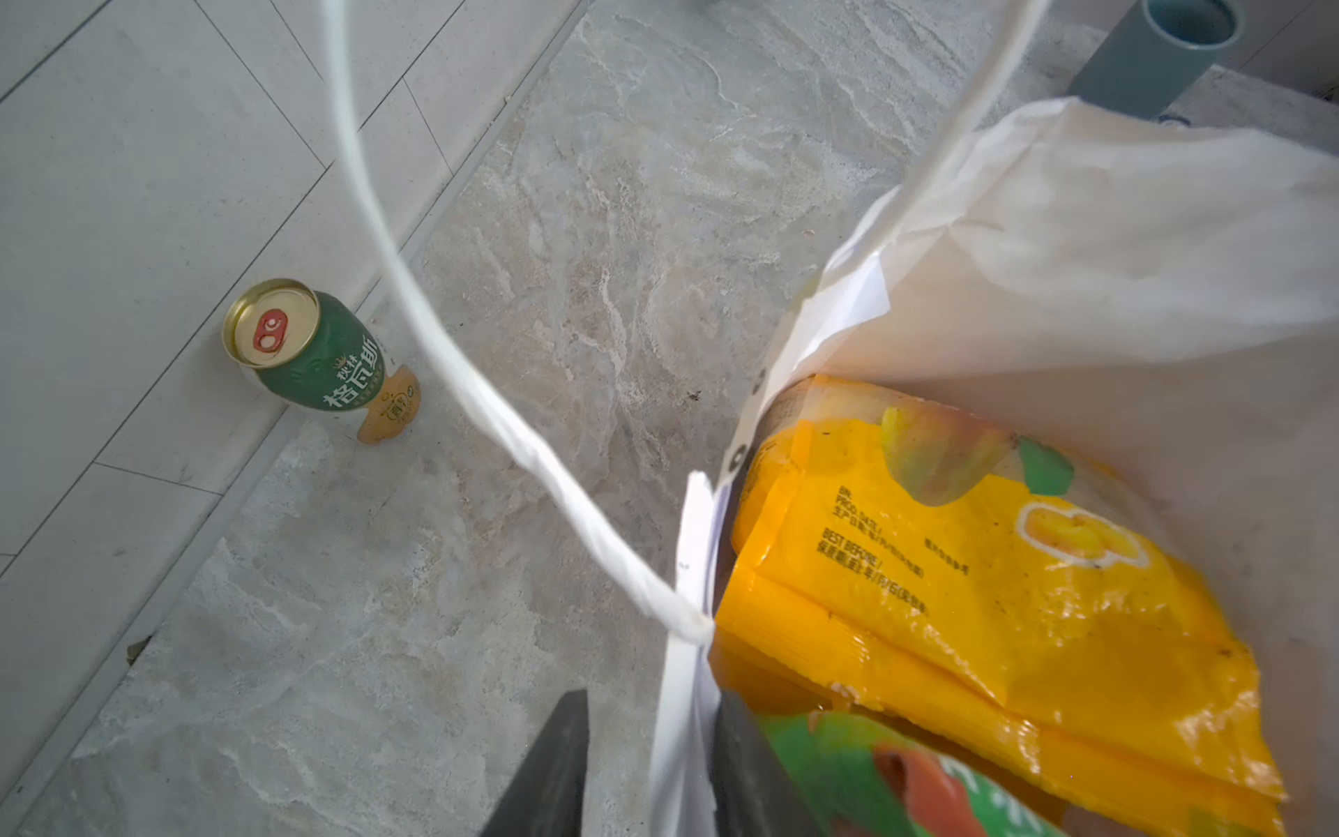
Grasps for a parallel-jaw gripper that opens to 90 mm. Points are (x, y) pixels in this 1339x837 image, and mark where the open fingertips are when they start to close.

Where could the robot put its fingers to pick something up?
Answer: [[264, 413], [361, 299]]

